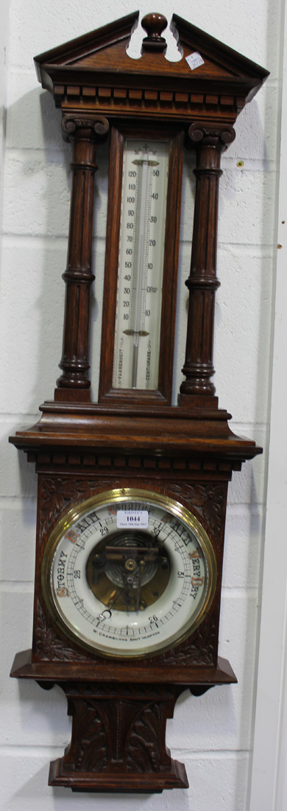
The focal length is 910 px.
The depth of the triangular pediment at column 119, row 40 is 105 centimeters.
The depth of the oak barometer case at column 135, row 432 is 104 centimeters.
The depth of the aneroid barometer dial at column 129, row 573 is 106 centimeters.
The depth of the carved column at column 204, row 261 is 107 centimeters.
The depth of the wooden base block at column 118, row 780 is 108 centimeters.
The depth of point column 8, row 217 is 111 centimeters.
